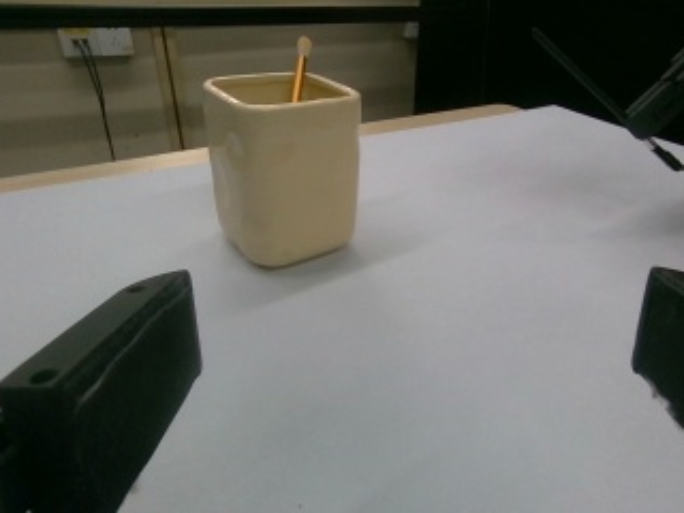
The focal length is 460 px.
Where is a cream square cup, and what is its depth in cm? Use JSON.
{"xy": [283, 144], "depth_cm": 26.4}
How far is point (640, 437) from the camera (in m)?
0.214
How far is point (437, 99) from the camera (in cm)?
154.0
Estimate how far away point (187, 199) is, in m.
0.394
